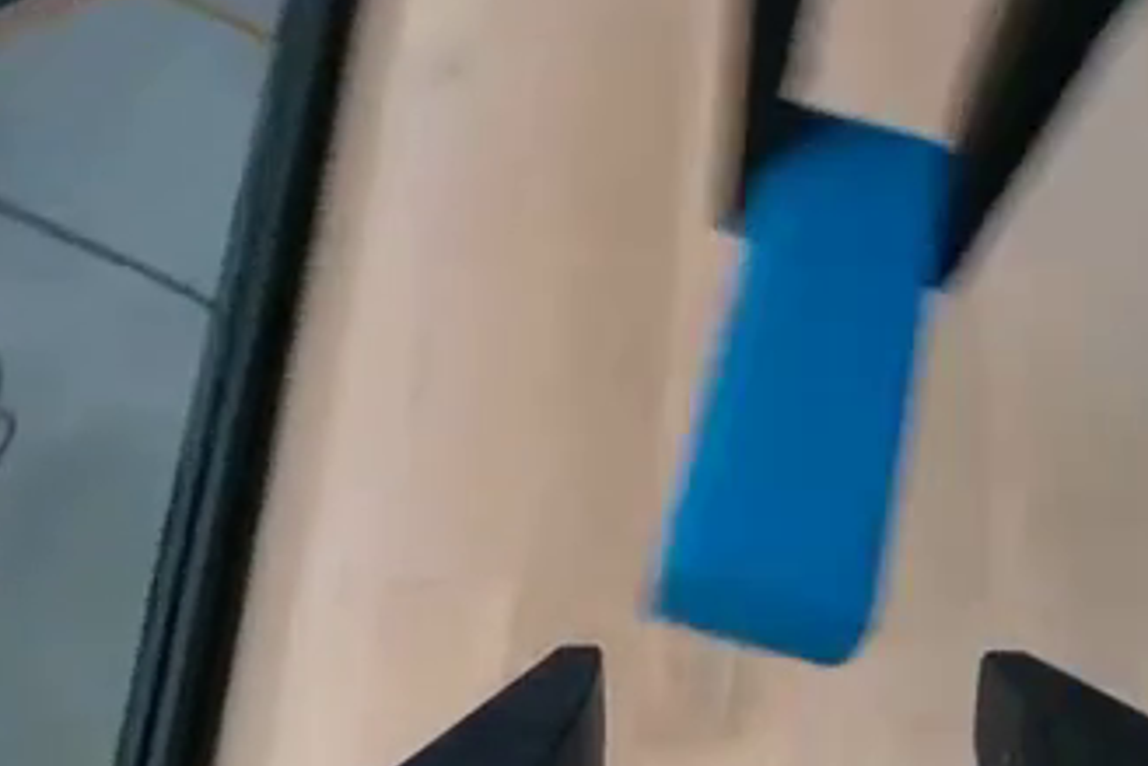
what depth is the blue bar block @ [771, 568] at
I'd estimate 12.1 centimetres.
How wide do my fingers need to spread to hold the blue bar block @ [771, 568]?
It's about 2.3 centimetres across.
